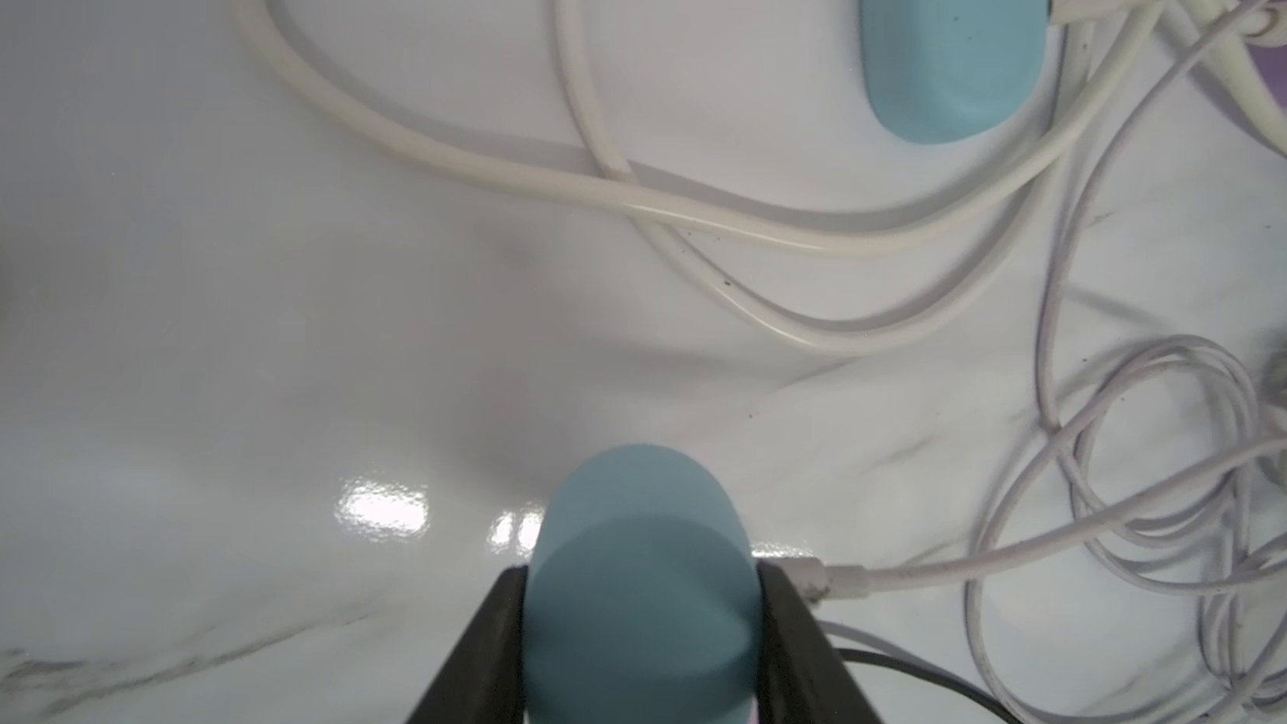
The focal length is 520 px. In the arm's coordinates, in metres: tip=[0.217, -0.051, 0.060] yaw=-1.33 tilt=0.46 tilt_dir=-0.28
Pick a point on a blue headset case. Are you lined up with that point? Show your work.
Blue headset case: at (637, 632)
Spot straight below the gripper: (646, 598)
Offset right in the image: about -0.006 m
Offset up in the image: about 0.009 m (measured in the arm's xy plane; from this camera angle, the point appears below the landing spot)
Image right, in the arm's axes = (cos(yaw), sin(yaw)) = (cos(-1.33), sin(-1.33)) = (0.238, -0.971)
Image up, in the arm's axes = (-sin(yaw), cos(yaw)) = (0.971, 0.238)
Move = offset right * image right + offset up * image up = -0.006 * (0.238, -0.971) + 0.009 * (0.971, 0.238) = (0.007, 0.008) m
Target = tip + move = (0.217, -0.051) + (0.007, 0.008) = (0.224, -0.043) m
Distance to move = sqrt(0.007^2 + 0.008^2) = 0.011 m
Lined up (within 0.02 m)? 0.011 < 0.02, so yes
